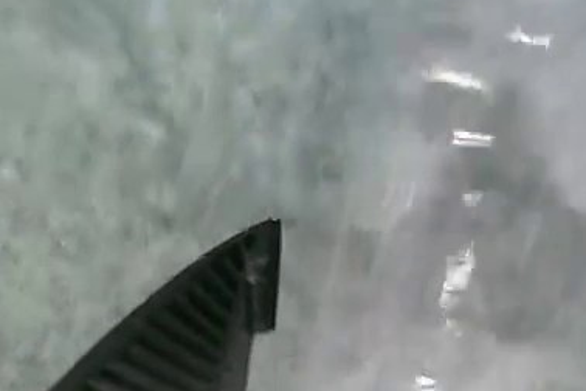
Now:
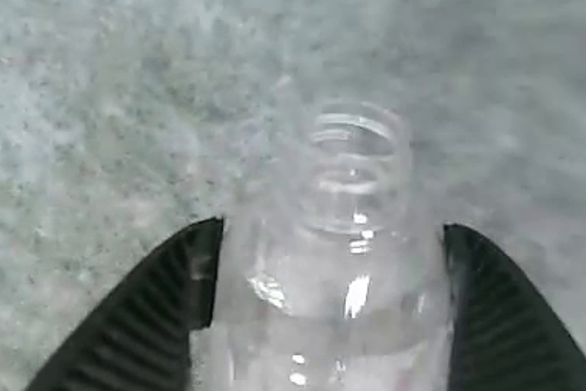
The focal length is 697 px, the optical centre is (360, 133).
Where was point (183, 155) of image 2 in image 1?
out of view
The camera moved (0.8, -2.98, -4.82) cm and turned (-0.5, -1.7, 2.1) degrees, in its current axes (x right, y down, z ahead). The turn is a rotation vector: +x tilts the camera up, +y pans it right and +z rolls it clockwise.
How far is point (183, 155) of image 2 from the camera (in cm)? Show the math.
Same point in image 1: out of view, so can't triangulate
Estimated depth ≈ 16.8 cm
